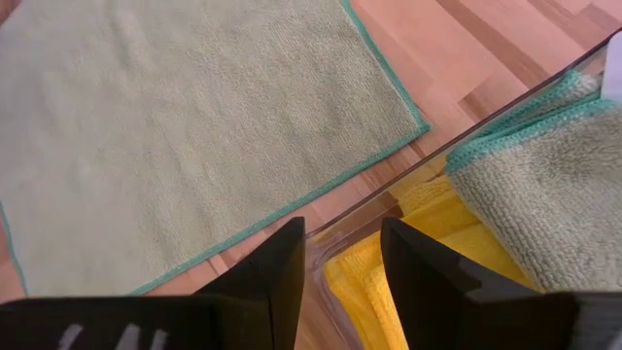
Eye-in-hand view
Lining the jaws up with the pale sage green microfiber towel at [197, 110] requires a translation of 12 centimetres to the left and 1 centimetre up.
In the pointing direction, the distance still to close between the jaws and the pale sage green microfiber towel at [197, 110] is 19 centimetres.
